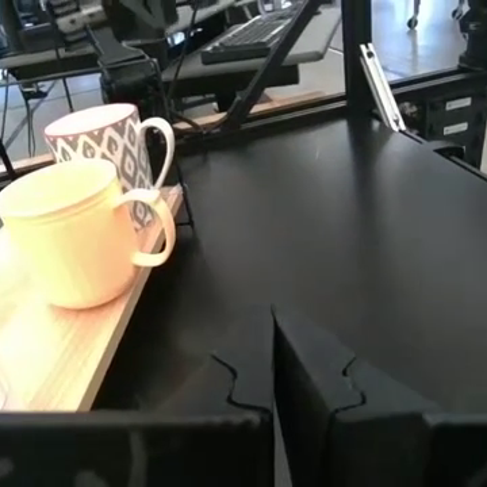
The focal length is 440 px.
Tell me the x, y and z of the yellow mug as seen from the camera, in centimeters, with x right, y down, z forward. (-10.7, -2.5, 27.3)
in camera coordinates (x right, y down, z forward), what is the position of the handle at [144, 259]? use centimeters. (-6.4, 0.8, 32.6)
